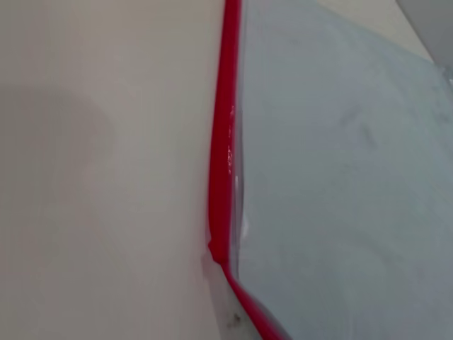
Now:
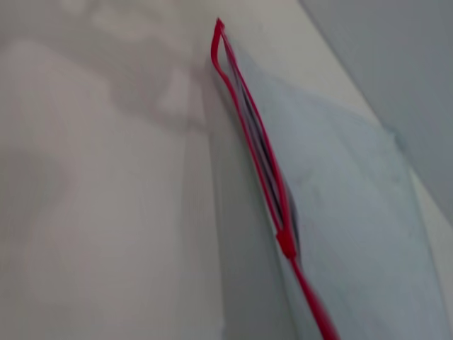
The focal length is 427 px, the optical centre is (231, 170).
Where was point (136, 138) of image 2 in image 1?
[164, 25]
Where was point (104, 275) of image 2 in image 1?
[127, 159]
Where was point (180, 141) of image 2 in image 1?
[211, 35]
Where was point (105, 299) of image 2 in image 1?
[127, 182]
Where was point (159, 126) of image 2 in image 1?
[189, 17]
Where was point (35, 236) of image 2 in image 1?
[52, 109]
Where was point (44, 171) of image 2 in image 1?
[63, 44]
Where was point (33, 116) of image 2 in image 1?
out of view
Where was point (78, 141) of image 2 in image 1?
[101, 19]
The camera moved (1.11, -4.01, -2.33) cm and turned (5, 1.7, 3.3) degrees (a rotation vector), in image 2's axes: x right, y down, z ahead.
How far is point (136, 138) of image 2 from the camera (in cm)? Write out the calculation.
Match in image 1: (164, 25)
Lens distortion: small
With the camera's turn undone = (164, 25) rotated by (-5, -1.7, -3.3) degrees = (146, 69)
Parallax in y = 69 - 138 = -69 px
Pixels from centre = 69 - 170 = -101 px
Depth = (focal length * move down - pixels from centre * move ahead) / parallax = (427 * (-4.01) - (-101) * (-2.33)) / (-69) = (-1712.27 - 235.33) / (-69) = -1947.6 / (-69) = 28.2 cm
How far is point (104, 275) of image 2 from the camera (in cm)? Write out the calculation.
Match in image 1: (127, 159)
Lens distortion: small
With the camera's turn undone = (127, 159) rotated by (-5, -1.7, -3.3) degrees = (114, 203)
Parallax in y = 203 - 275 = -72 px
Pixels from centre = 203 - 170 = 33 px
Depth = (focal length * move down - pixels from centre * move ahead) / parallax = (427 * (-4.01) - 33 * (-2.33)) / (-72) = (-1712.27 - (-76.89)) / (-72) = -1635.38 / (-72) = 22.7 cm
